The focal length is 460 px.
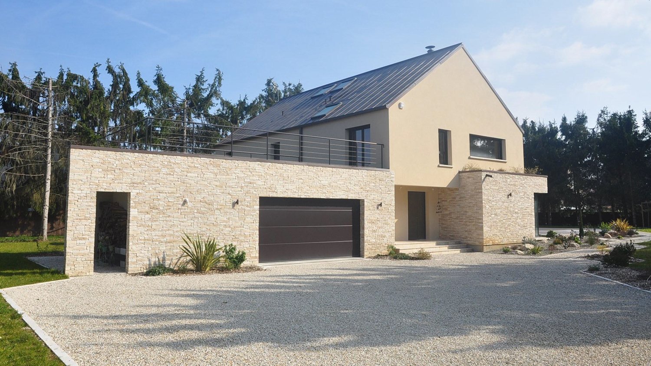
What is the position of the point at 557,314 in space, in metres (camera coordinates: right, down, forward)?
(3.81, 2.16, 7.49)

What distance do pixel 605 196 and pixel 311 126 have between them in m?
31.2

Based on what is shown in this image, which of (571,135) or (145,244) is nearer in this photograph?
(145,244)

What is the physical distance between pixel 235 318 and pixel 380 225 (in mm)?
10188

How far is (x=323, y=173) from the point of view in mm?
15469

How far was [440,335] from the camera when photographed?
624 cm

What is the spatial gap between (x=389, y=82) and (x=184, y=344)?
16.3m

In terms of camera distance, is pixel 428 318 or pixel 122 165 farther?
pixel 122 165

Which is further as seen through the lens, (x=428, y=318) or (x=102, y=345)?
(x=428, y=318)

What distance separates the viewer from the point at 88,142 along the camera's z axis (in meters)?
24.8

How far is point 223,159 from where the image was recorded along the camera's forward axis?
528 inches

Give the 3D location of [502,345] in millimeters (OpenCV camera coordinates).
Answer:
(2238, 2062, 5773)

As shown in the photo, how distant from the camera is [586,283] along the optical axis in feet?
34.5

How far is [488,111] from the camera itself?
2148cm

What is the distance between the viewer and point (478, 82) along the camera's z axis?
69.4ft

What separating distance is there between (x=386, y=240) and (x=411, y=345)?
433 inches

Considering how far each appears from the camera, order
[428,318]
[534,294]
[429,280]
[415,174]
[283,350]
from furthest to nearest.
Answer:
[415,174], [429,280], [534,294], [428,318], [283,350]

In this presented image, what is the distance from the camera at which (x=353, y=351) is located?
5566mm

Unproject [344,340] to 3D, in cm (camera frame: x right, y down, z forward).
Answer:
(25, 207, 600)

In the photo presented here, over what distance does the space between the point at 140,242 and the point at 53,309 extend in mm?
4318

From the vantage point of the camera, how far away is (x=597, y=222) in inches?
1603

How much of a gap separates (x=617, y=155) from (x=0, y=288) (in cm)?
4362

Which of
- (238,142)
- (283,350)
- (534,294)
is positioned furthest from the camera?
(238,142)
